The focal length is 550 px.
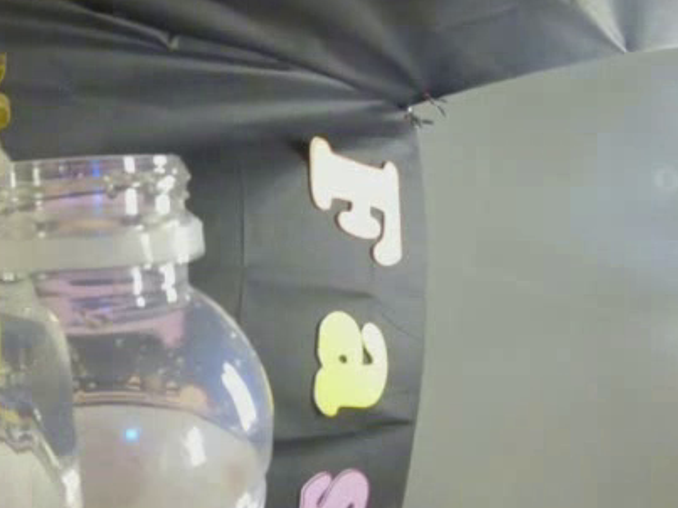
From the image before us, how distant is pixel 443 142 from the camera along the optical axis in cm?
175.0

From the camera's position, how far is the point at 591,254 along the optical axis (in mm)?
1495

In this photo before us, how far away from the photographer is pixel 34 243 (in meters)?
0.072

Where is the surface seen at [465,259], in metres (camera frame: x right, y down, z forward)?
(0.403, 0.007, 1.725)

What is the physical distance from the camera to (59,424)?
6.6 centimetres

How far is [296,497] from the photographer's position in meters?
1.080

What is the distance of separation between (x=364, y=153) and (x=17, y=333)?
1.367 m

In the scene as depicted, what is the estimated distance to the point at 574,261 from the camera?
1.522 m

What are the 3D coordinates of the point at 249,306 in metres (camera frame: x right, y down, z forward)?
(-0.168, 0.115, 1.033)

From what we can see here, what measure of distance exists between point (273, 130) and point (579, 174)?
3.053 ft

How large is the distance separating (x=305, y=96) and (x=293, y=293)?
52.3cm

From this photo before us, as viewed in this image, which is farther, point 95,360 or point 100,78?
point 100,78

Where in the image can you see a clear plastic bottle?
[98,470]

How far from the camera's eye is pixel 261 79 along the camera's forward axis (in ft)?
3.784

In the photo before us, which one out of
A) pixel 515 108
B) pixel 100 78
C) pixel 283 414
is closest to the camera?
pixel 100 78

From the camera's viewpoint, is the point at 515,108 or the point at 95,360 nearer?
the point at 95,360

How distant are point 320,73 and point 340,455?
101.0 cm

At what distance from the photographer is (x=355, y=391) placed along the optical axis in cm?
125.6
